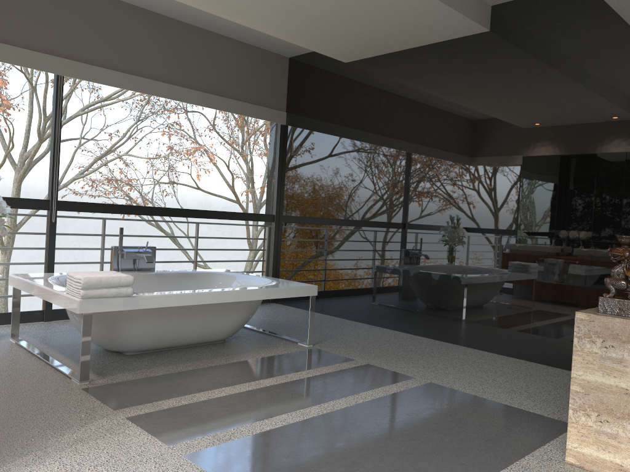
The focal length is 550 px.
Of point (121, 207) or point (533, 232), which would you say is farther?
point (121, 207)

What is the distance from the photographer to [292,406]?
3.03 meters

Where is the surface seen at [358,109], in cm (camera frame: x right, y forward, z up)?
(46, 581, 129)

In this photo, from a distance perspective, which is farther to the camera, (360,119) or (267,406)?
(360,119)

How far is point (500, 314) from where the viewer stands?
461 cm

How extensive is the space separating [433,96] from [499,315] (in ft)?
6.91

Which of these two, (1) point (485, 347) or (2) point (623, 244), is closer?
(2) point (623, 244)

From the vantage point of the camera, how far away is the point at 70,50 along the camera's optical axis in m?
4.84

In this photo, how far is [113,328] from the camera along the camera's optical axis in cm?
366

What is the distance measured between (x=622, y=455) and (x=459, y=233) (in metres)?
2.74

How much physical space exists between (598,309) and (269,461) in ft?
5.33

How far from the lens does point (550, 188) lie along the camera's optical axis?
4344mm

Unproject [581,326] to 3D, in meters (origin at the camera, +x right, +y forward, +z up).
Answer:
(1.20, 2.46, -0.43)

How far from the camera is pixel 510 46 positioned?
4619 mm

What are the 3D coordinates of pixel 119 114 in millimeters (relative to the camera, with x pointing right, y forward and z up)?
(-2459, 6869, 1461)

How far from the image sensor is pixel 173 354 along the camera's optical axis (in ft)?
13.0

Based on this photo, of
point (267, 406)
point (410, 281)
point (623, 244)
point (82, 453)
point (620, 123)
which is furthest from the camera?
point (410, 281)

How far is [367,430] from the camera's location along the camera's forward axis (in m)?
2.75

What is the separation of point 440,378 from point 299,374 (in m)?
0.98

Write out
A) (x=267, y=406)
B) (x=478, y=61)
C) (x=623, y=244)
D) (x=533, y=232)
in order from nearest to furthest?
(x=623, y=244) < (x=267, y=406) < (x=533, y=232) < (x=478, y=61)

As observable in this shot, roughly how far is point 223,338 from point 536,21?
11.9 feet

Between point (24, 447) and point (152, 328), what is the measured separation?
1.48m

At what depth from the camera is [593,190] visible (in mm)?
4115
